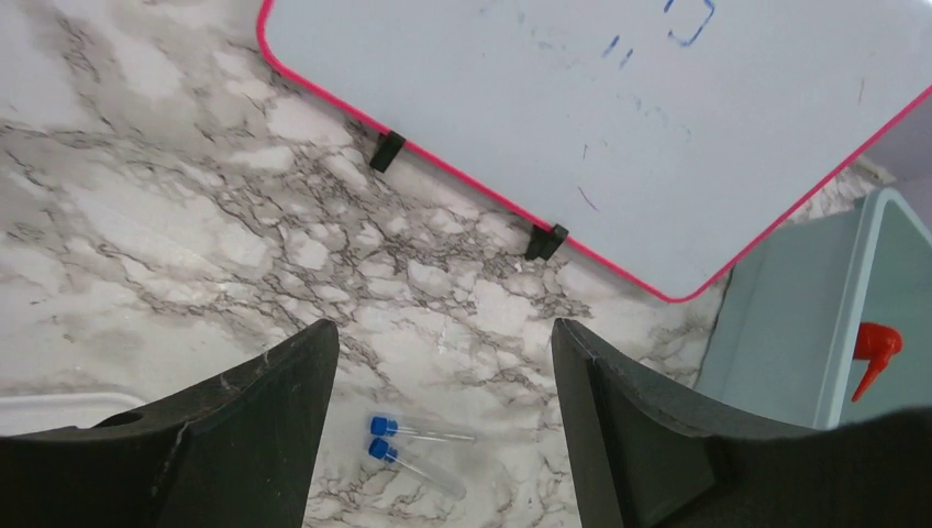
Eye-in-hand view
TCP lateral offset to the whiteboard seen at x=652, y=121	14 cm right
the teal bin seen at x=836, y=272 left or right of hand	right
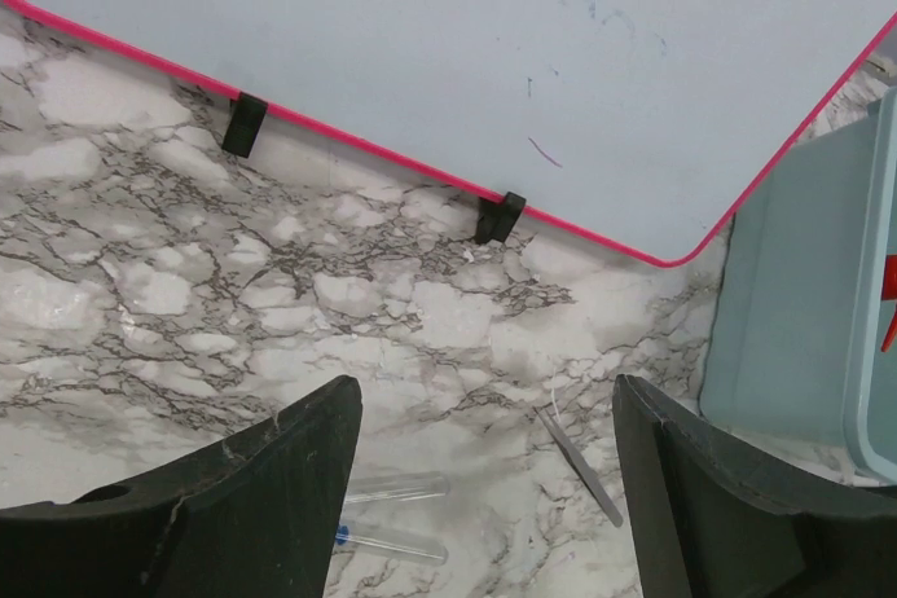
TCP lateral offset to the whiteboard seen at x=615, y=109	7 cm right
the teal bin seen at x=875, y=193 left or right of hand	right
